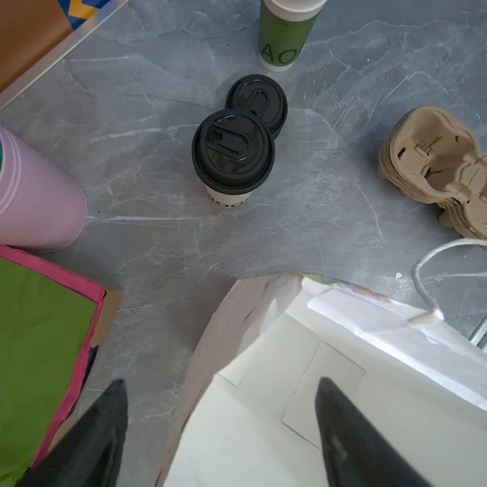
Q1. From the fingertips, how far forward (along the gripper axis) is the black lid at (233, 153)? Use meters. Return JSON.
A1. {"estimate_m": 0.225}

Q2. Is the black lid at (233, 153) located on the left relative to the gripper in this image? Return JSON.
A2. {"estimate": false}

